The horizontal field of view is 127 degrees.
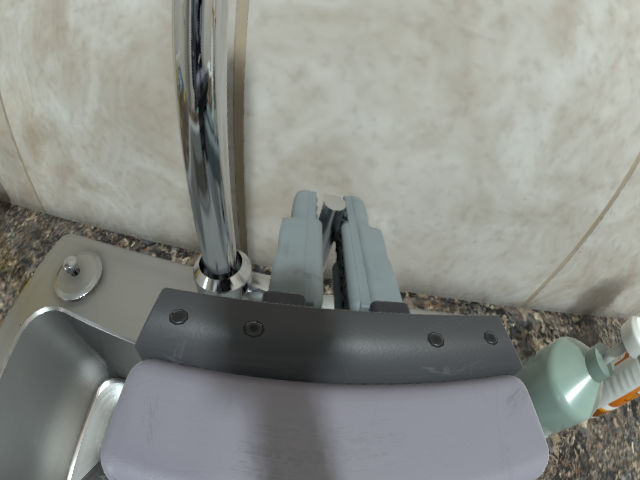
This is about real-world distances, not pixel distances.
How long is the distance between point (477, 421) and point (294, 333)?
0.146 ft

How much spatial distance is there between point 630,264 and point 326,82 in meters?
0.430

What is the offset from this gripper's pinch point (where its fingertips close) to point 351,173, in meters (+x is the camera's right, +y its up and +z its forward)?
(0.020, 0.036, 0.055)

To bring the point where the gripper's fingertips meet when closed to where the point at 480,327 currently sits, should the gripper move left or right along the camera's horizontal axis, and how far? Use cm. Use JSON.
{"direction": "right", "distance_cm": 4.1}

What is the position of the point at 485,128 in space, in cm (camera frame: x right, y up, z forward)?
(11.4, 7.7, 16.5)

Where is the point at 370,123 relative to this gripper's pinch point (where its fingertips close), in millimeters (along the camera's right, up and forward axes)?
(30, 65, 26)

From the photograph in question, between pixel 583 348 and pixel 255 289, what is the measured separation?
0.275 metres

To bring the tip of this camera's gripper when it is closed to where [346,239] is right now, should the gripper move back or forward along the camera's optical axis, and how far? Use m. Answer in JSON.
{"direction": "back", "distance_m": 0.039}

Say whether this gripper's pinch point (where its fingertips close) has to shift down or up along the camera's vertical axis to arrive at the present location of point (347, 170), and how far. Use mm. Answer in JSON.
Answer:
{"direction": "up", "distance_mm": 38}

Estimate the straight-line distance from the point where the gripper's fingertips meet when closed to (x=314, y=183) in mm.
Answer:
73

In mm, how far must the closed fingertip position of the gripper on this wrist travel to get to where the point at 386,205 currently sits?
88

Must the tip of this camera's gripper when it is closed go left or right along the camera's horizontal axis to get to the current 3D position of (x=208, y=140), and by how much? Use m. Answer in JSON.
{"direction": "left", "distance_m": 0.051}

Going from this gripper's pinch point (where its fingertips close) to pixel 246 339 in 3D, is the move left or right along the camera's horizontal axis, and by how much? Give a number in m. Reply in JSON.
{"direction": "left", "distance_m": 0.019}

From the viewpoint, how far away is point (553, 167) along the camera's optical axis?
6.74 inches

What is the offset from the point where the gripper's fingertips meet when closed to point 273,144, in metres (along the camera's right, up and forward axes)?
(-0.037, 0.056, 0.046)

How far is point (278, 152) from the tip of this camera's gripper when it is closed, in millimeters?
79

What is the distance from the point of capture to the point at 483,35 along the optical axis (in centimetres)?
12.3

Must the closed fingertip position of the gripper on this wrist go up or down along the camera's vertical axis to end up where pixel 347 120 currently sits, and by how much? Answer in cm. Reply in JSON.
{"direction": "up", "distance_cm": 6.7}

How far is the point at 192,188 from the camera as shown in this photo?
13.0 centimetres

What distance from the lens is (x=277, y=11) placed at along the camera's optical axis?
132mm
